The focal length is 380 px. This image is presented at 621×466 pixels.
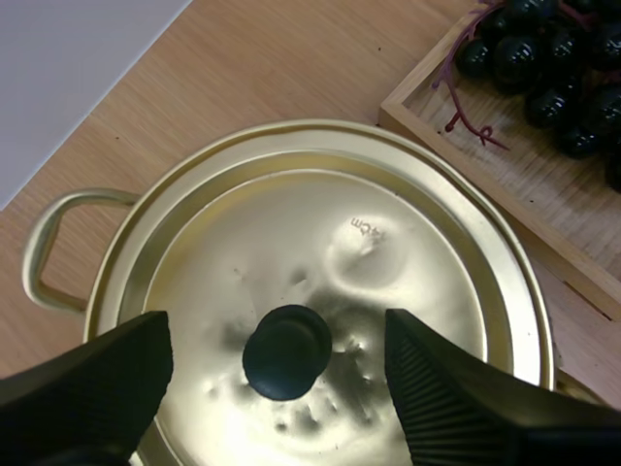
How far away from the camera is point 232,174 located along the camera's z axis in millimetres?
149

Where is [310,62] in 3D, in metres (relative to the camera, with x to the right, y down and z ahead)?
(-0.004, -0.102, 0.228)

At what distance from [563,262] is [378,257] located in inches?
4.03

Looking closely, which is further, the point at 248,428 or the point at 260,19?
the point at 260,19

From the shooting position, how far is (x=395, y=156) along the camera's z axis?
0.461 ft

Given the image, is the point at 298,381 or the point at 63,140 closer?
the point at 298,381

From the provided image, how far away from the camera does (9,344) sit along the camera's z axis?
234 millimetres

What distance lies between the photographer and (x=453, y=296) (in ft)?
0.442

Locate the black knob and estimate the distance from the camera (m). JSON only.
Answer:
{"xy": [287, 351], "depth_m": 0.111}

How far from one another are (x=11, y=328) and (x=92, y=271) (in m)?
0.064

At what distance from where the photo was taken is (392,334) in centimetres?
10.9

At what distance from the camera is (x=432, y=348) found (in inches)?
3.30

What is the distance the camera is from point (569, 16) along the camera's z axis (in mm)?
166

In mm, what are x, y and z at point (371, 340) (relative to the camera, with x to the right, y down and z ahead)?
(19, 39, 134)

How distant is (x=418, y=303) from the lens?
5.34 inches

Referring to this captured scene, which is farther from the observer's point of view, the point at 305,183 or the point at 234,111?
the point at 234,111

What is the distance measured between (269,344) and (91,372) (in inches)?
1.88

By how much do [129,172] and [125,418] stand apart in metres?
0.182
